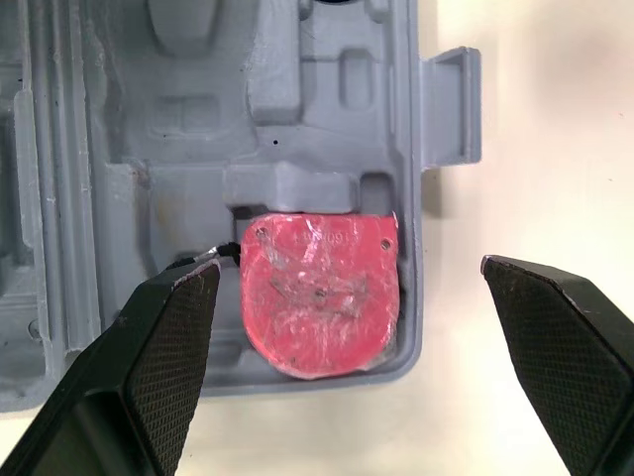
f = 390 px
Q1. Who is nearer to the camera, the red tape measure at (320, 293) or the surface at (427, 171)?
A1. Going with the red tape measure at (320, 293).

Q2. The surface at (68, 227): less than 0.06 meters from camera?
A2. no

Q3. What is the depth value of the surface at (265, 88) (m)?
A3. Somewhere near 0.139 meters.

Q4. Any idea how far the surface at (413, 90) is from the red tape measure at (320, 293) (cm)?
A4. Best guess: 7.9 centimeters.

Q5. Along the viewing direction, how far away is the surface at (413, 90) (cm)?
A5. 13.9 centimeters, roughly.

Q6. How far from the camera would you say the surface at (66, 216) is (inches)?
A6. 5.0 inches.

